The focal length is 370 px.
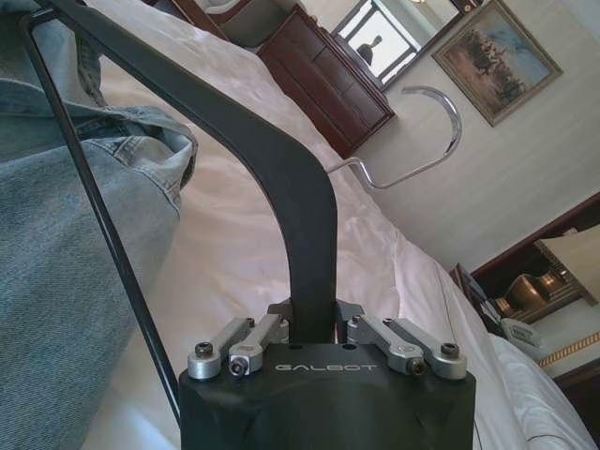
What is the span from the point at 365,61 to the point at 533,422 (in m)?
3.010

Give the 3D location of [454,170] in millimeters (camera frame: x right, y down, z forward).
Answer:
(1464, -523, 3364)

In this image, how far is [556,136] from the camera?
306.1 centimetres

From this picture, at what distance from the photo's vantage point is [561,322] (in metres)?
2.133

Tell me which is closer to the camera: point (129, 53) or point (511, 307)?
point (129, 53)

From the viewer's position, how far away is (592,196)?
120.69 inches

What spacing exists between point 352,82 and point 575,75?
1.790 metres

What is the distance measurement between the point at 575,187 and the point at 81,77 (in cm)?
377.9

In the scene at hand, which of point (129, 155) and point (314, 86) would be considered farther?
point (314, 86)

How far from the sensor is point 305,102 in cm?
306.0

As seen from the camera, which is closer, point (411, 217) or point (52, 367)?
point (52, 367)

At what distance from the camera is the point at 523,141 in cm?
313.8

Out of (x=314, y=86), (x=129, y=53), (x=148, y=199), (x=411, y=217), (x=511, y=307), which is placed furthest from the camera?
(x=411, y=217)

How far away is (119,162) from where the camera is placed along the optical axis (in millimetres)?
321

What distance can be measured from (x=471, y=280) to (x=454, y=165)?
151.7cm

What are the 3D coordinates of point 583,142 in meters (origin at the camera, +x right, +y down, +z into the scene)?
(2.396, -0.705, 3.017)

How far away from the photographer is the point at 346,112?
2990mm

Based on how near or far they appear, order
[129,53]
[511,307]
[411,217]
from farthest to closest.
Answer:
[411,217], [511,307], [129,53]

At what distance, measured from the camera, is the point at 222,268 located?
1.722 feet

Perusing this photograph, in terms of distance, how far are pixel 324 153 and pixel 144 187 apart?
112.3 centimetres

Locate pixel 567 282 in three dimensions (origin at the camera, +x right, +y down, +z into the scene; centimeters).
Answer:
(157.0, 32.2, 209.1)

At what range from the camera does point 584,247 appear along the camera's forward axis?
1.957 metres

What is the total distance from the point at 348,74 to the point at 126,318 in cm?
298.2
